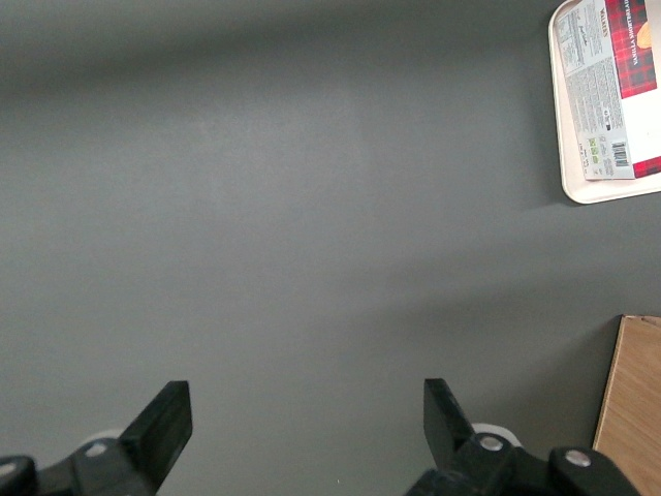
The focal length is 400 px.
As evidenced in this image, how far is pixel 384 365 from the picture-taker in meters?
0.582

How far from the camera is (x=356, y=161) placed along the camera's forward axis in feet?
1.762

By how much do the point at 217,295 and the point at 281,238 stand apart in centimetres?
12.5

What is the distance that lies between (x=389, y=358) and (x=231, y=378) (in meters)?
0.237

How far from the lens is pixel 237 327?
0.583 m

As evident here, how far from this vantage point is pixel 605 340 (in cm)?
55.8

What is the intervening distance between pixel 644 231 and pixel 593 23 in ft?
0.899

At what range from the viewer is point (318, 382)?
0.590 metres

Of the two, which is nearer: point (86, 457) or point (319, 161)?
point (86, 457)

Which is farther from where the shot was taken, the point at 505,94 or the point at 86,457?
the point at 505,94

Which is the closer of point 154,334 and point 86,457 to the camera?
point 86,457

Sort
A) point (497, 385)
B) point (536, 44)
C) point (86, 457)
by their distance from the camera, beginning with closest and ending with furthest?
1. point (86, 457)
2. point (536, 44)
3. point (497, 385)

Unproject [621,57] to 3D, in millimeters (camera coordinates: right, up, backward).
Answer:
(300, 204, -415)

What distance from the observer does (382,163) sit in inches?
21.08

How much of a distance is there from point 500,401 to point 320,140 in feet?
1.489

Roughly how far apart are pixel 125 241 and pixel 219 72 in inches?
10.51

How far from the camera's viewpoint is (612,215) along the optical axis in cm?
52.6

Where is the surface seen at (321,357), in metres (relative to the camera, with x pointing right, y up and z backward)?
(-0.017, -0.151, -0.583)

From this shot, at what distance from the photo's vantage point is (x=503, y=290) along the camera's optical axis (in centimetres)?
55.4

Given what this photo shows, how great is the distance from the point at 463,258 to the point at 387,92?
0.801 feet

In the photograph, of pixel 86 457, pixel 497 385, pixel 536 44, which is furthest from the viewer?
pixel 497 385

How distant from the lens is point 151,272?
1.876ft

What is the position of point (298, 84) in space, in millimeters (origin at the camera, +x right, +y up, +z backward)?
(-45, 222, -523)
